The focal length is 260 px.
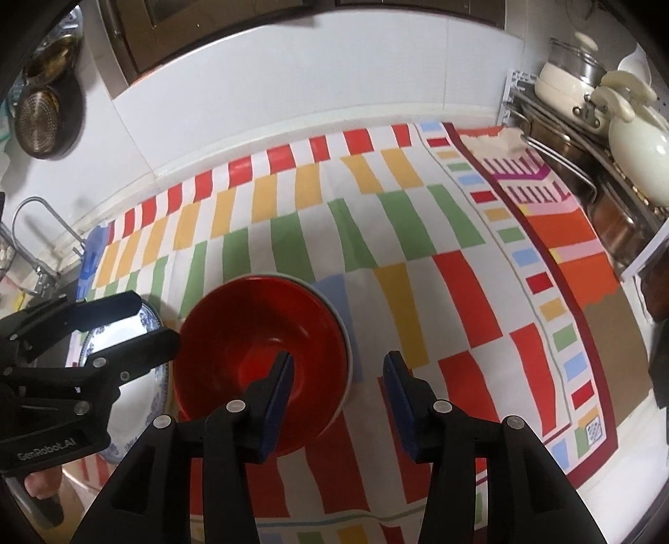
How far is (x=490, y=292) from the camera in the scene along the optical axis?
242 millimetres

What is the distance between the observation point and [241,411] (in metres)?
0.073

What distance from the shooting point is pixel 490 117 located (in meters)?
0.381

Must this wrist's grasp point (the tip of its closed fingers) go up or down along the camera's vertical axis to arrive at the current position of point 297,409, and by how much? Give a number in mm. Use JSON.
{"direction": "down", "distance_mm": 54}

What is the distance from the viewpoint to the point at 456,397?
7.75 inches

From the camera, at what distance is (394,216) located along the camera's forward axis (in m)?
0.305

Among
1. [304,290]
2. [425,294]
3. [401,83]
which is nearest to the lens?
[304,290]

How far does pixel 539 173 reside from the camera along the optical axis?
32.9 cm

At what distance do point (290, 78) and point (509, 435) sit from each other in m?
0.477

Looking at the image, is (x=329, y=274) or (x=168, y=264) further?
(x=168, y=264)

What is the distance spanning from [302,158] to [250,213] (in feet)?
0.440

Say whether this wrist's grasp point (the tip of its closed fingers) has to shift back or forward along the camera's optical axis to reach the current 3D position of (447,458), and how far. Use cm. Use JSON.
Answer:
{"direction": "back", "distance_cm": 7.7}

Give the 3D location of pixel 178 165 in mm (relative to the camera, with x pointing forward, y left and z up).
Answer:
(392, 310, 239)

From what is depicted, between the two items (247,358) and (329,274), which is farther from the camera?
(329,274)

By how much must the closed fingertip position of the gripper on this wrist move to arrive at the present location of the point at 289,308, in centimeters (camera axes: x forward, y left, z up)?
(5.5, 3.6, 2.2)

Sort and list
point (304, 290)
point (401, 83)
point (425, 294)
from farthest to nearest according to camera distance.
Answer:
point (401, 83)
point (425, 294)
point (304, 290)

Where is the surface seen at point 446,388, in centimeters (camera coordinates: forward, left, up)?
(20.2, -9.7, -9.0)

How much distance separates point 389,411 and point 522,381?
0.136 m

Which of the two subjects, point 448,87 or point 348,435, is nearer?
point 348,435

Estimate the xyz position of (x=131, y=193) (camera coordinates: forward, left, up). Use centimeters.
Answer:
(39.3, 44.3, 20.2)

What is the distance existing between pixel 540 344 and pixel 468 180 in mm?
254

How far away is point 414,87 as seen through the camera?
345 mm

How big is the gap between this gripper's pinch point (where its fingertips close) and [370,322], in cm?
11.7

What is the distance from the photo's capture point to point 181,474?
5.0 cm

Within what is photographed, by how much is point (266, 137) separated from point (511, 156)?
0.459 m

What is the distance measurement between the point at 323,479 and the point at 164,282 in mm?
312

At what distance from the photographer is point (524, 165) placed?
35.0 cm
